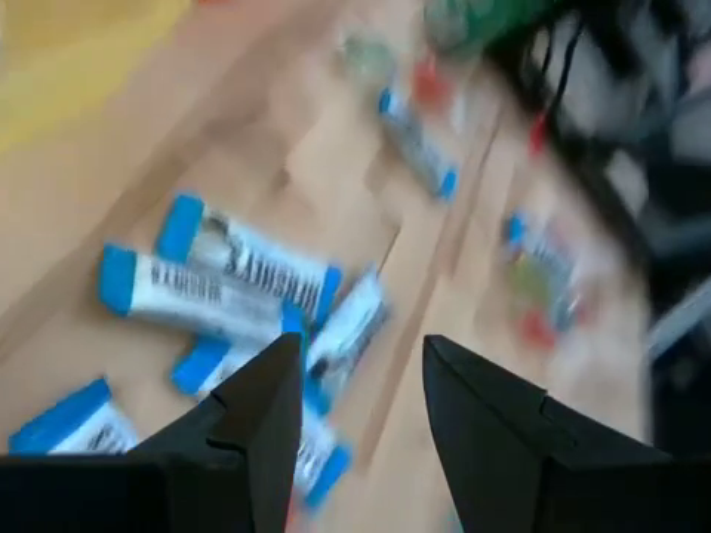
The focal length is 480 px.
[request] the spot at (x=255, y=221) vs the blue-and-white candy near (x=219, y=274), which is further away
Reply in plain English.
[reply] As for the spot at (x=255, y=221) and the blue-and-white candy near (x=219, y=274), the farther away is the spot at (x=255, y=221).
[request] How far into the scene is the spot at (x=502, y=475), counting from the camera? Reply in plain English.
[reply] Measured from the camera, the spot at (x=502, y=475) is 2.8 inches away.
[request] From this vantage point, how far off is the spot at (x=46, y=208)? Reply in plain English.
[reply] The depth of the spot at (x=46, y=208) is 6.8 inches.
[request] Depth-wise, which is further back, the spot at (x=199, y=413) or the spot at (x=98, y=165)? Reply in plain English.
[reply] Between the spot at (x=199, y=413) and the spot at (x=98, y=165), the object deeper in the scene is the spot at (x=98, y=165).
